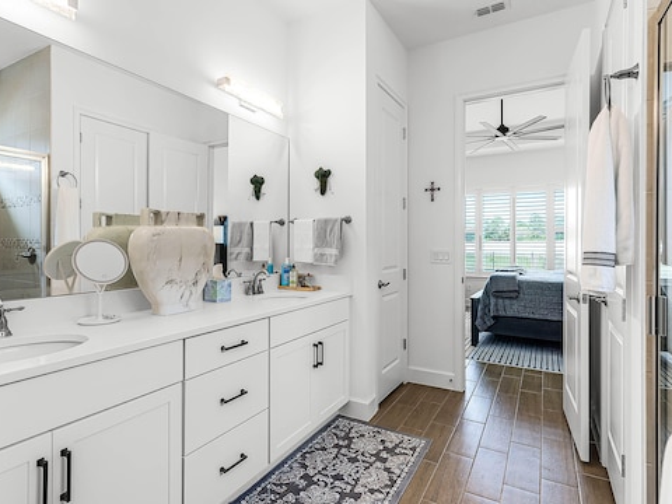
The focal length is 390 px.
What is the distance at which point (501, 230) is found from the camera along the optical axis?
23.8 feet

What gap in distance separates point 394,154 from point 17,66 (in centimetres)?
240

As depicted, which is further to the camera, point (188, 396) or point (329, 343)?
point (329, 343)

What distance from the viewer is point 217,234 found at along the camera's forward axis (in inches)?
90.3

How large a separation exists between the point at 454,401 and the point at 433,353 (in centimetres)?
43

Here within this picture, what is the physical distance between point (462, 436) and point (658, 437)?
1256 mm

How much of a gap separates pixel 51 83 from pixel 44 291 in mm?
816

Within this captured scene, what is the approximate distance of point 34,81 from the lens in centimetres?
141

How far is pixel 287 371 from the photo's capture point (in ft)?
6.59

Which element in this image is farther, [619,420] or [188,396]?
[619,420]

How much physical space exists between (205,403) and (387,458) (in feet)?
3.77

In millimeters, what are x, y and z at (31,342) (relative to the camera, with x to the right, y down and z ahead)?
(-1046, 310, 1274)

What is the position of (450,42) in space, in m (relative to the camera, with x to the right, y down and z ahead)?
(0.94, -1.73, 3.28)

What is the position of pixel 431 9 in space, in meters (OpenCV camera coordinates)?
(0.68, -1.75, 2.84)

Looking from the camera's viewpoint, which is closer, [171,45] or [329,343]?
[171,45]

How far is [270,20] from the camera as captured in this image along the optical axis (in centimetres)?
275

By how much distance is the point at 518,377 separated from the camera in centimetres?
348

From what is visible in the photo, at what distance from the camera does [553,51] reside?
2.95 metres

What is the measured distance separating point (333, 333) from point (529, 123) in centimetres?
376

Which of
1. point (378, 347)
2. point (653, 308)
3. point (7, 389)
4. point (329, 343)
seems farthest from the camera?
point (378, 347)

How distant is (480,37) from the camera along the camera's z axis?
3170 millimetres

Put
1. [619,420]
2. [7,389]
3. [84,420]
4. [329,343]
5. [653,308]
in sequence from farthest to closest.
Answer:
1. [329,343]
2. [619,420]
3. [653,308]
4. [84,420]
5. [7,389]

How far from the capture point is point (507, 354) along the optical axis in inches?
164
